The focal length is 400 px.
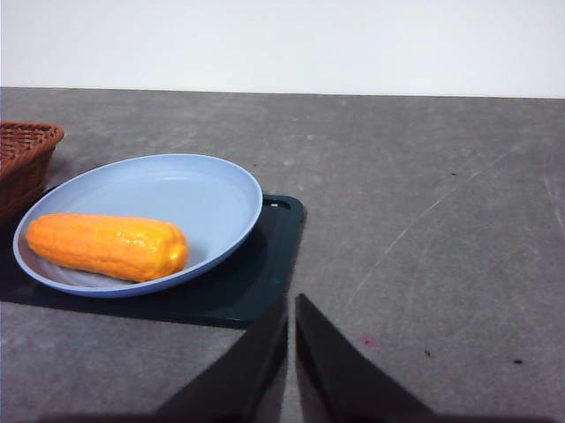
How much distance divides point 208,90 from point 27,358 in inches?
22.90

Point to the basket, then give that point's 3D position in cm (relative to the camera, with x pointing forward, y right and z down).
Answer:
(21,158), at (36.5, -24.4, -4.8)

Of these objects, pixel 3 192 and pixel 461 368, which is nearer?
pixel 461 368

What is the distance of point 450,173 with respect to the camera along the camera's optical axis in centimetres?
45.0

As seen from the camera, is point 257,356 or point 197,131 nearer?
point 257,356

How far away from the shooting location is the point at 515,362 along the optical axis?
0.24 meters

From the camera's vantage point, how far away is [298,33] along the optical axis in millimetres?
662

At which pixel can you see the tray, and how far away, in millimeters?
(239, 291), 293 millimeters

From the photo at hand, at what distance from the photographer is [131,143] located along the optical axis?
548 mm

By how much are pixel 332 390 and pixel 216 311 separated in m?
0.22

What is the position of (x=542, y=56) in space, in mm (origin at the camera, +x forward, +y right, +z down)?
(625, 397, -241)

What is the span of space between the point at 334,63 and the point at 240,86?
17.4 cm

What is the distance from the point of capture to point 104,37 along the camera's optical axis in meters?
0.72

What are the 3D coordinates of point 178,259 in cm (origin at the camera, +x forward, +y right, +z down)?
(28.4, -7.9, 3.5)

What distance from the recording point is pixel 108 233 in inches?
11.23

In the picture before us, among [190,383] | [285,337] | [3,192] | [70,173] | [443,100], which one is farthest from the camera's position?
[443,100]

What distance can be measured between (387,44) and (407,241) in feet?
1.41

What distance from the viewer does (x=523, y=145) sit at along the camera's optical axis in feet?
1.66

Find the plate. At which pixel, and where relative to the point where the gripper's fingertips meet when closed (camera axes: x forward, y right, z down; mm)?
(177,189), offset (282, -115, -50)

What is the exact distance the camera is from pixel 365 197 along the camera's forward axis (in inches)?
16.14
